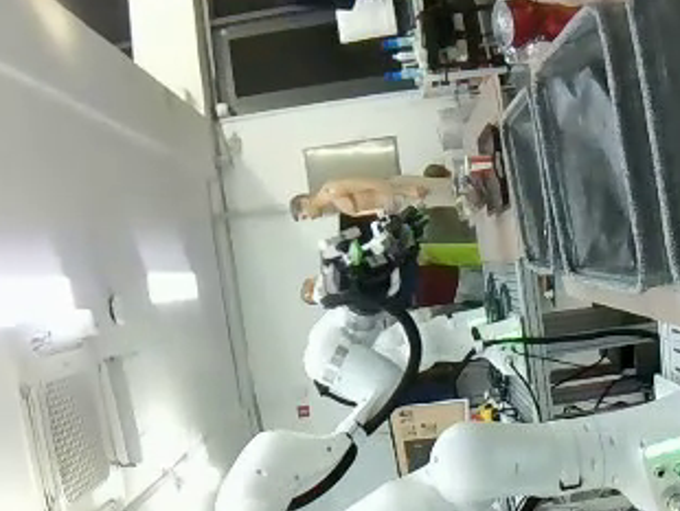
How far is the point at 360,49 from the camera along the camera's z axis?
5.985 m

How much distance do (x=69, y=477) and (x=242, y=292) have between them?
3024 mm

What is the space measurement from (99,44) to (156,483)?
2.447 metres

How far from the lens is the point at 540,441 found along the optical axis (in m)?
1.048

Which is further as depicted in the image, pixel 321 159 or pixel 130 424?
pixel 321 159

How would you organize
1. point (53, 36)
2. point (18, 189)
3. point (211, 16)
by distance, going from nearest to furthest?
1. point (18, 189)
2. point (53, 36)
3. point (211, 16)

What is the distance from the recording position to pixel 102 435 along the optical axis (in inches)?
137.04

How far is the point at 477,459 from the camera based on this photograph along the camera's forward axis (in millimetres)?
1027

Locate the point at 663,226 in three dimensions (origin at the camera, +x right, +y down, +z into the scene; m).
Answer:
(0.224, -0.023, 0.522)

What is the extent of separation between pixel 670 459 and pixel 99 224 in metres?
3.441

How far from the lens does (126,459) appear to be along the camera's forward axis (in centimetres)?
367.1

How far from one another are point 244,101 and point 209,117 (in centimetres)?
30.3

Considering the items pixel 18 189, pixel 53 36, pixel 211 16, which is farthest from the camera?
pixel 211 16

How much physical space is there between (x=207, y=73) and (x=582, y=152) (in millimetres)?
5389

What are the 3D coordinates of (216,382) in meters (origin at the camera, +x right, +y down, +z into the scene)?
(-0.868, 0.871, 5.432)

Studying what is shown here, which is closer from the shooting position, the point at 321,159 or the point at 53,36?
the point at 53,36

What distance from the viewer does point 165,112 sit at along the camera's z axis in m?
5.426

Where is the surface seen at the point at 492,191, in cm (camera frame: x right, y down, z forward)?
(53.8, -23.1, 279.0)

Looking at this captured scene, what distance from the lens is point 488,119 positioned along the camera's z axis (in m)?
2.722

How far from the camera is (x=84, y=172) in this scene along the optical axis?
12.637 ft

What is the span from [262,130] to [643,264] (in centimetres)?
565.5

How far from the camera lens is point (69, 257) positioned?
3.513m
